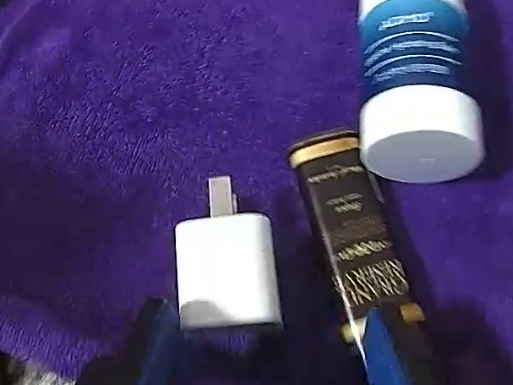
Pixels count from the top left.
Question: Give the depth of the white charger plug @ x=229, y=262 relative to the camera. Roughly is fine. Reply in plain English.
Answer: The white charger plug @ x=229, y=262 lies at roughly 13 cm from the camera.

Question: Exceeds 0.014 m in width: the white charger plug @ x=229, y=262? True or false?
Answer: true

